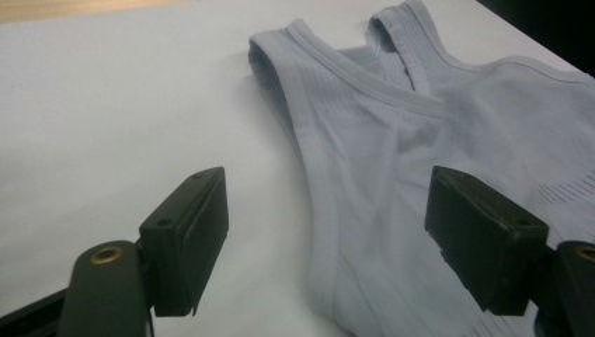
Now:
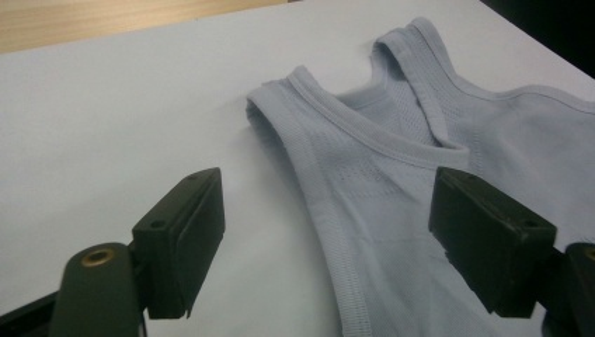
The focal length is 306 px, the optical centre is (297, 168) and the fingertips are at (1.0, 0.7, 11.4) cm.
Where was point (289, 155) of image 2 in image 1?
[281, 82]
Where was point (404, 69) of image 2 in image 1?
[395, 42]
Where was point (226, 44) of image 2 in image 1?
[228, 12]
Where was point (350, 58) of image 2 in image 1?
[347, 31]
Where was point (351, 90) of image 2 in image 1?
[344, 48]
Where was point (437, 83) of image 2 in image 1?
[425, 55]
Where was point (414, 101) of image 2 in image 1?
[402, 69]
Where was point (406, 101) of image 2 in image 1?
[394, 69]
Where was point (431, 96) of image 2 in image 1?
[418, 65]
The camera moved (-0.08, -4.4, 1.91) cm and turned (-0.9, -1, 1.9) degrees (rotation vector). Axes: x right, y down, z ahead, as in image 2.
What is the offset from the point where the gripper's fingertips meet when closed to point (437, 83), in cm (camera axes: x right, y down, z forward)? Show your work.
Match in image 1: (425, 55)
Lens distortion: small
With the camera's turn undone = (425, 55) rotated by (0.9, 1, -1.9) degrees = (428, 44)
Shift in y = 44 - 83 = -39 px
Pixels from centre = 44 - 168 = -124 px
Depth = (focal length * move down - pixels from centre * move ahead) / shift = (306 * (-4.4) - (-124) * 1.91) / (-39) = (-1346.4 - (-236.84)) / (-39) = -1109.56 / (-39) = 28.5 cm
Right of the camera = (x - centre x) * depth / focal length = (437 - 297) * 28.5 / 306 = 13.0 cm
Down from the camera = (y - centre y) * depth / focal length = (83 - 168) * 28.5 / 306 = -7.9 cm
From the fingertips = (right, down, depth) - fingertips = (13.0, -7.9, 28.5) - (1.0, 0.7, 11.4) = (12.0, -8.6, 17.1) cm
Would the fingertips close on that exact spot? no
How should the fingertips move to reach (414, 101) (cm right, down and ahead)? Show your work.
Match in image 1: (402, 69)
Lens distortion: small
With the camera's turn undone = (402, 69) rotated by (0.9, 1, -1.9) degrees = (405, 59)
Shift in y = 59 - 101 = -42 px
Pixels from centre = 59 - 168 = -109 px
Depth = (focal length * move down - pixels from centre * move ahead) / shift = (306 * (-4.4) - (-109) * 1.91) / (-42) = (-1346.4 - (-208.19)) / (-42) = -1138.21 / (-42) = 27.1 cm
Right of the camera = (x - centre x) * depth / focal length = (414 - 297) * 27.1 / 306 = 10.4 cm
Down from the camera = (y - centre y) * depth / focal length = (101 - 168) * 27.1 / 306 = -5.9 cm
From the fingertips = (right, down, depth) - fingertips = (10.4, -5.9, 27.1) - (1.0, 0.7, 11.4) = (9.4, -6.6, 15.7) cm
Would the fingertips close on that exact spot? no
